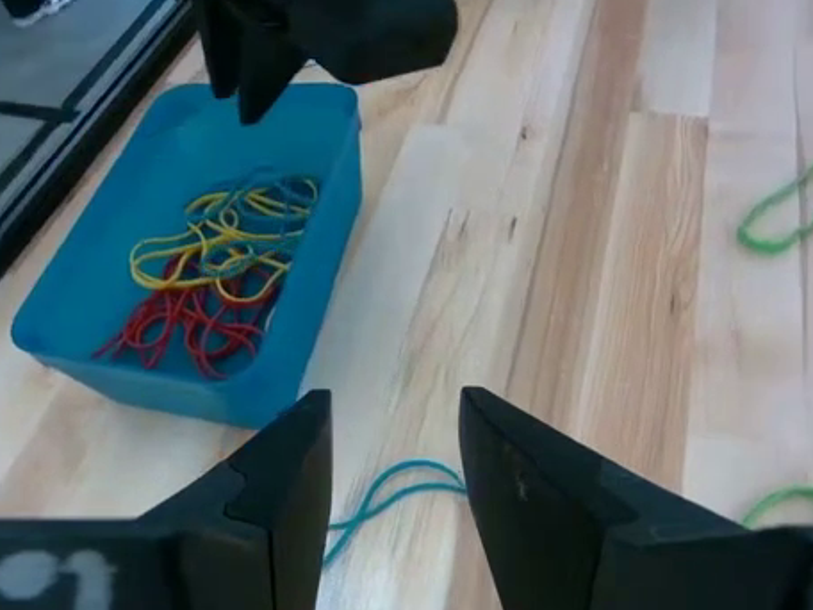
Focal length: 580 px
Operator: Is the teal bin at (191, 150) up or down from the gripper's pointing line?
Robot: Up.
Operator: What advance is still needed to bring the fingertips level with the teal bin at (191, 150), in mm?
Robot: ~283 mm.
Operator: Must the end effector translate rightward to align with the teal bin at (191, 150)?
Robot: Nope.
